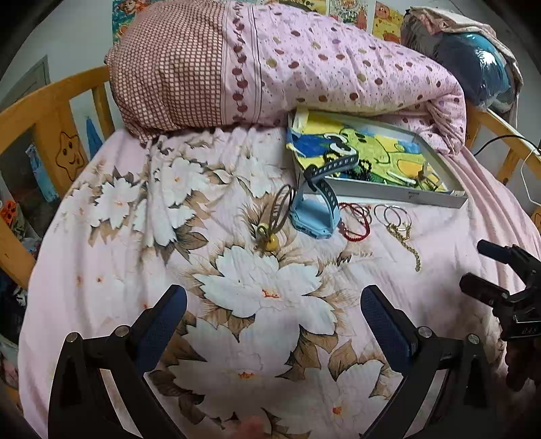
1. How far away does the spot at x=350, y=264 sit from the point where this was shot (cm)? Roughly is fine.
20 cm.
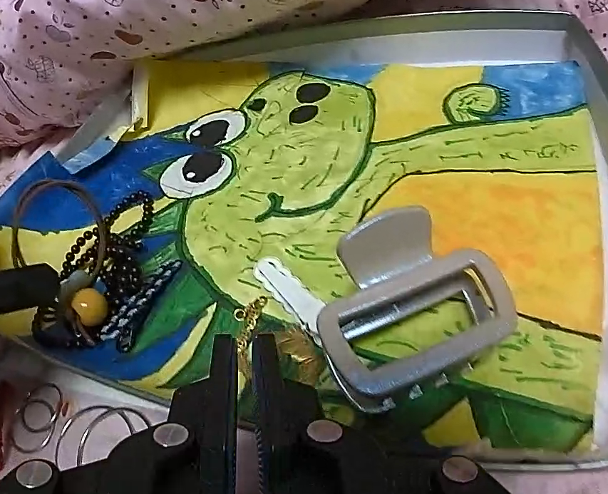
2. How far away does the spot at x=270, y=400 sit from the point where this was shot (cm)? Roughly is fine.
9 cm.
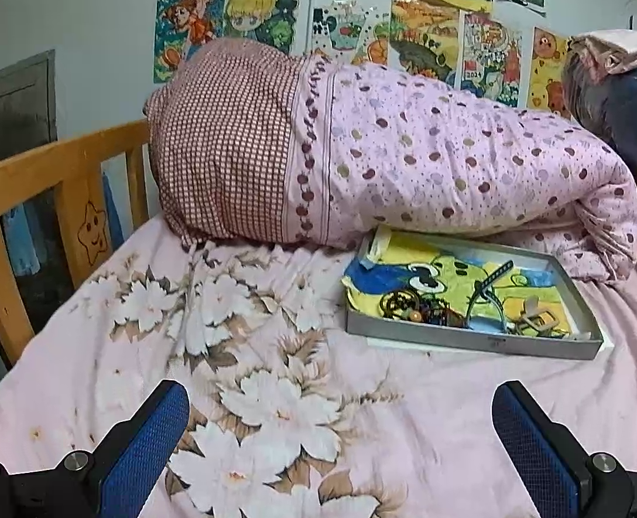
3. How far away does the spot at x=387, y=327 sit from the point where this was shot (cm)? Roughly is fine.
41 cm.
